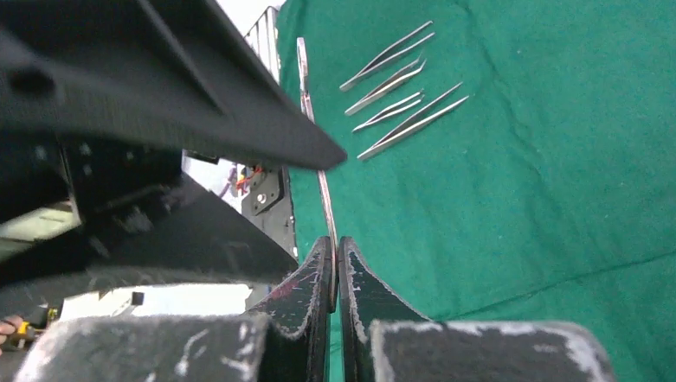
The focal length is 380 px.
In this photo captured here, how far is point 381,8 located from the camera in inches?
17.75

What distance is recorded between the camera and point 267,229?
1.692 feet

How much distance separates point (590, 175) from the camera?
0.245 m

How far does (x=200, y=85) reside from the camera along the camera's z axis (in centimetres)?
11.0

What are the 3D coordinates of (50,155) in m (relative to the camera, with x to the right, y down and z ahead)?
(-0.101, -0.013, 0.133)

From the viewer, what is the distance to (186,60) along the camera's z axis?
0.110 meters

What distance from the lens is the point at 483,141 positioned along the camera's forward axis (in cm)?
31.0

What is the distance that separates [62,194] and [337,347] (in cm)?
12.3

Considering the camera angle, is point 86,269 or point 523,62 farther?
point 523,62

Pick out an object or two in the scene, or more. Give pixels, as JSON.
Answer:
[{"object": "instrument", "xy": [325, 199]}]

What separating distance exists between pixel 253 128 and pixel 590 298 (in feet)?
0.768

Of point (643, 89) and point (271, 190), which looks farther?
point (271, 190)

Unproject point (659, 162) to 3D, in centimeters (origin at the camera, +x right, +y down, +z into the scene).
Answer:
(19.5, -1.8, 21.9)

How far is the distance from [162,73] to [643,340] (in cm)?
27.1

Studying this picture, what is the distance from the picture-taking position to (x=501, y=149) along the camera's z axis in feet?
0.972

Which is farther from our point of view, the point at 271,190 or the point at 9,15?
the point at 271,190

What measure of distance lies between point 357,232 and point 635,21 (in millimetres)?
282

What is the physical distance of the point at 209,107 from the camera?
109 millimetres
